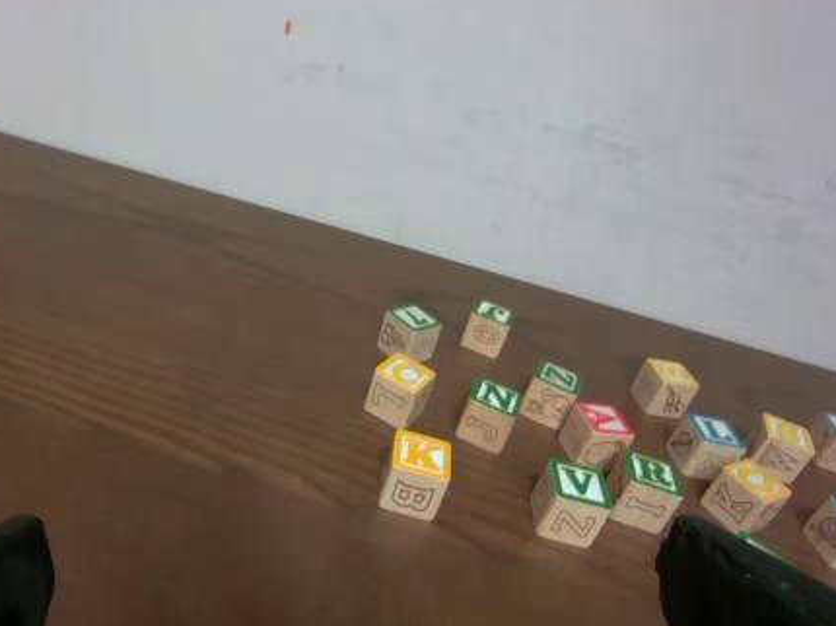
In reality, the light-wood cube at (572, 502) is 1.6 inches wide.
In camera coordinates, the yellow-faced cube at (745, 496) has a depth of 14.2 inches.
